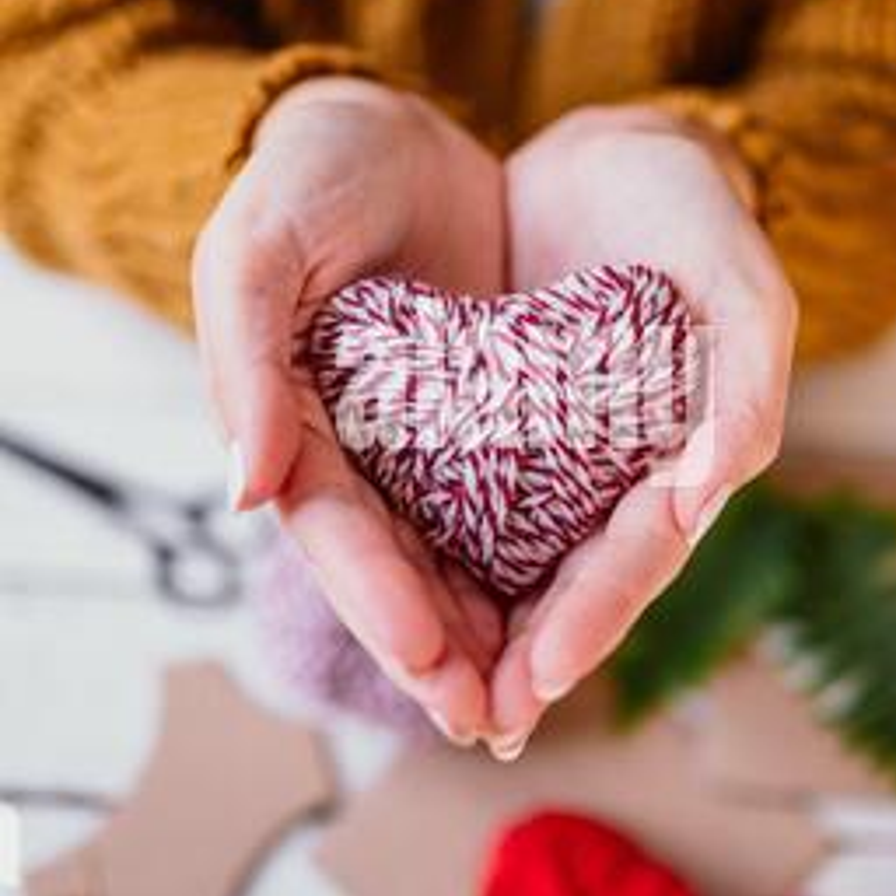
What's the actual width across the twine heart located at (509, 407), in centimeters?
8.6 cm
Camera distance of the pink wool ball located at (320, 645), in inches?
29.4 in
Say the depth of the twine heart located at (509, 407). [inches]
23.9 in
